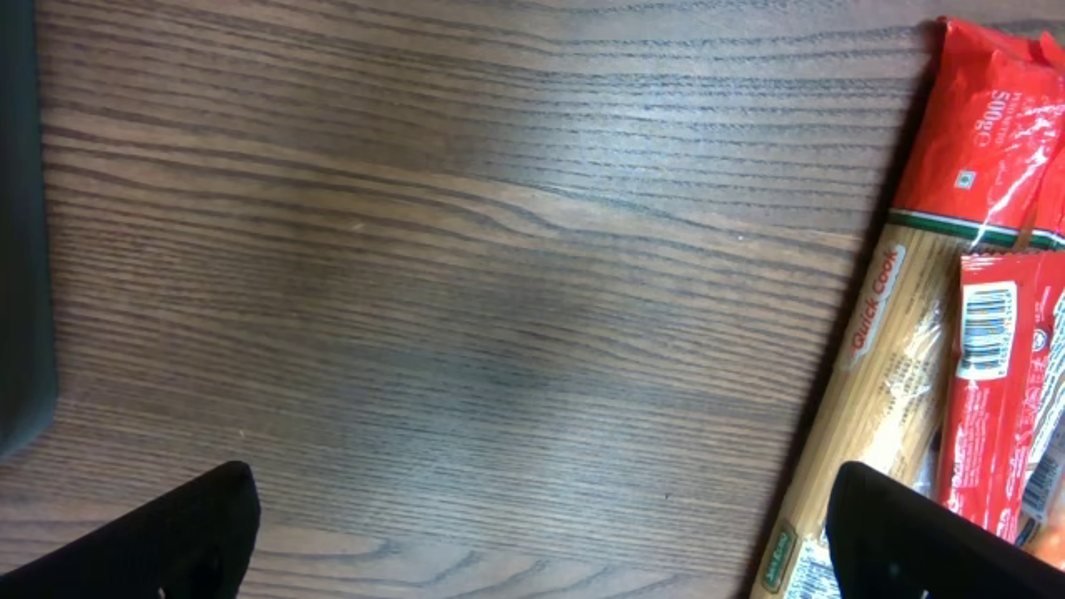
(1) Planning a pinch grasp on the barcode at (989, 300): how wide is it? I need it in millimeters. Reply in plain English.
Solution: Side to side, the width of the barcode at (989, 300) is about 17 mm.
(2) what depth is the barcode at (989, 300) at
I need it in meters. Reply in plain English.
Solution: From where the picture was taken, the barcode at (989, 300) is about 0.174 m away.
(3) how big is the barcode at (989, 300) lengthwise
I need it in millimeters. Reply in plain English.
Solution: The estimated length of the barcode at (989, 300) is 32 mm.
